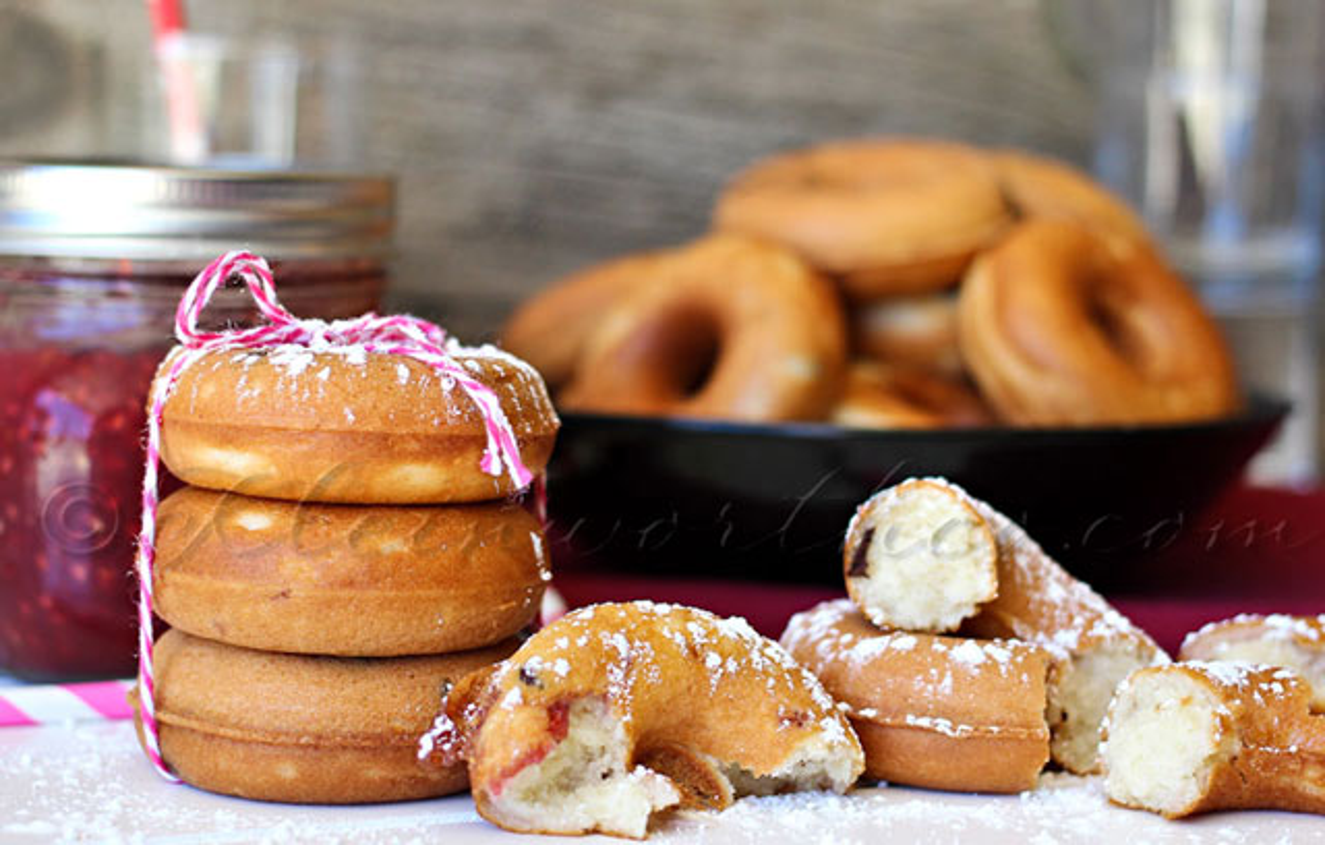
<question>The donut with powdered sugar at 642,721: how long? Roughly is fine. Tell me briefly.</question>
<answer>About 7 cm.</answer>
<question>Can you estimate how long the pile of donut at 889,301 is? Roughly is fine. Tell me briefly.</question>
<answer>About 16 cm.</answer>
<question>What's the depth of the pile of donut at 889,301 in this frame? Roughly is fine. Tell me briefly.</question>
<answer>59 cm or so.</answer>
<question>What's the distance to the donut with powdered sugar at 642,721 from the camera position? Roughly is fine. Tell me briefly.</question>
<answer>About 40 cm from the camera.</answer>
